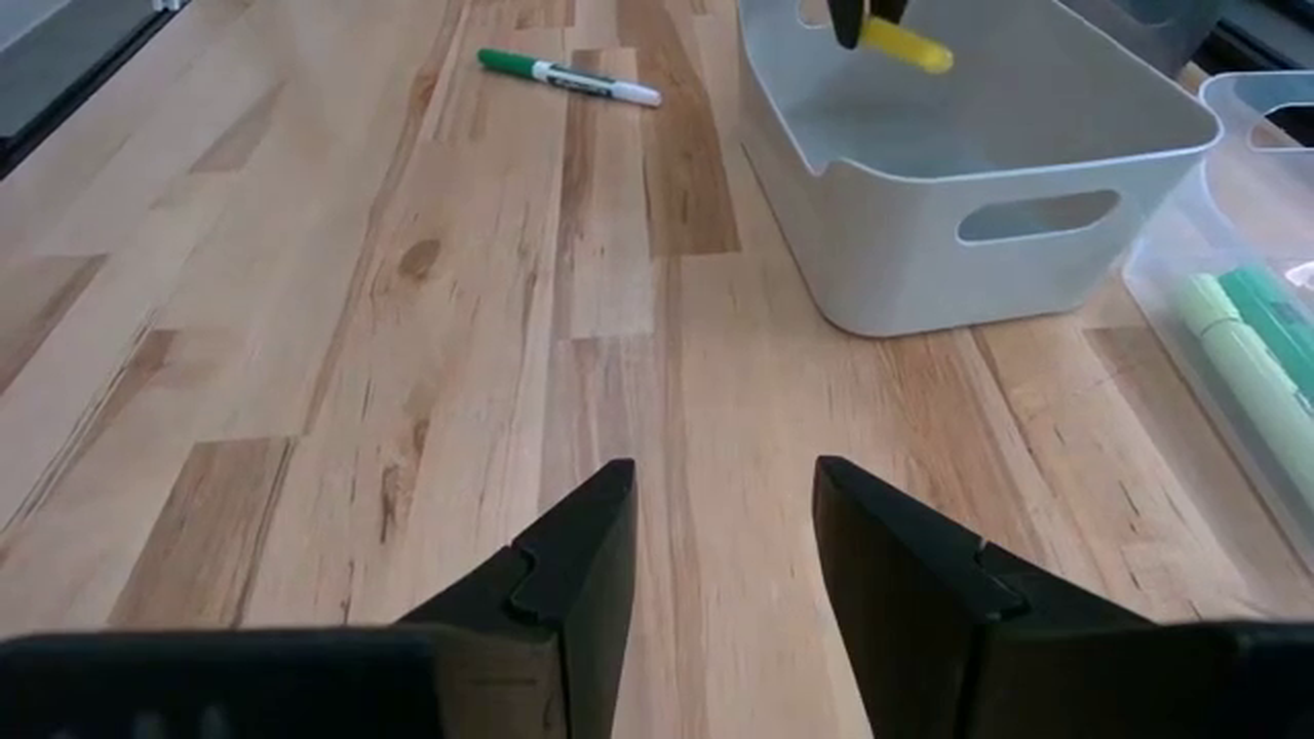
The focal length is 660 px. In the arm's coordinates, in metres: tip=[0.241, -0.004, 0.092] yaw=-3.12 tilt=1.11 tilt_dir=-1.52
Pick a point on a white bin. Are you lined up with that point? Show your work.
White bin: pixel (970, 183)
Spot straight below the gripper: (728, 689)
Offset right in the image: about 0.084 m
Offset up in the image: about 0.128 m
Image right, in the arm's axes = (cos(yaw), sin(yaw)) = (cos(-3.12), sin(-3.12)) = (-1.000, -0.022)
Image up, in the arm's axes = (-sin(yaw), cos(yaw)) = (0.022, -1.000)
Move = offset right * image right + offset up * image up = 0.084 * (-1.000, -0.022) + 0.128 * (0.022, -1.000) = (-0.081, -0.130) m
Goal = tip + move = (0.241, -0.004) + (-0.081, -0.130) = (0.160, -0.134) m
Length of the move = sqrt((-0.081)^2 + (-0.130)^2) = 0.153 m
Lined up (within 0.02 m)? 0.153 >= 0.02, so no
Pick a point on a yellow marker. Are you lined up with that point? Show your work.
Yellow marker: pixel (887, 37)
Spot straight below the gripper: (728, 689)
Offset right in the image: about 0.081 m
Offset up in the image: about 0.239 m
Image right, in the arm's axes = (cos(yaw), sin(yaw)) = (cos(-3.12), sin(-3.12)) = (-1.000, -0.022)
Image up, in the arm's axes = (-sin(yaw), cos(yaw)) = (0.022, -1.000)
Move = offset right * image right + offset up * image up = 0.081 * (-1.000, -0.022) + 0.239 * (0.022, -1.000) = (-0.076, -0.241) m
Goal = tip + move = (0.241, -0.004) + (-0.076, -0.241) = (0.165, -0.245) m
Length of the move = sqrt((-0.076)^2 + (-0.241)^2) = 0.253 m
Lined up (within 0.02 m)? 0.253 >= 0.02, so no
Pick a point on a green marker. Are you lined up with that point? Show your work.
Green marker: pixel (518, 64)
Spot straight below the gripper: (728, 689)
Offset right in the image: about -0.117 m
Offset up in the image: about 0.380 m
Image right, in the arm's axes = (cos(yaw), sin(yaw)) = (cos(-3.12), sin(-3.12)) = (-1.000, -0.022)
Image up, in the arm's axes = (-sin(yaw), cos(yaw)) = (0.022, -1.000)
Move = offset right * image right + offset up * image up = -0.117 * (-1.000, -0.022) + 0.380 * (0.022, -1.000) = (0.125, -0.377) m
Goal = tip + move = (0.241, -0.004) + (0.125, -0.377) = (0.366, -0.381) m
Length of the move = sqrt(0.125^2 + (-0.377)^2) = 0.397 m
Lined up (within 0.02 m)? 0.397 >= 0.02, so no
